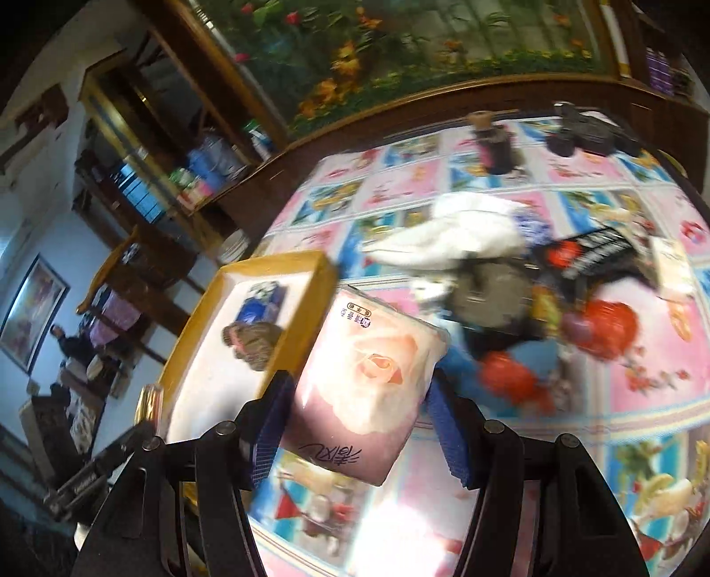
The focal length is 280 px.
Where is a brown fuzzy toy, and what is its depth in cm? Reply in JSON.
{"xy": [255, 341], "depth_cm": 29.2}
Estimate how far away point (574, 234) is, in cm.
22.3
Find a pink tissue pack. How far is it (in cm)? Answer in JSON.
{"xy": [366, 391], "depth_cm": 9.9}
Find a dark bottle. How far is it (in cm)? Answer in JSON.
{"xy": [495, 144], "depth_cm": 32.1}
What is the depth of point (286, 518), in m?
0.183
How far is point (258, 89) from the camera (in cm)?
110.3
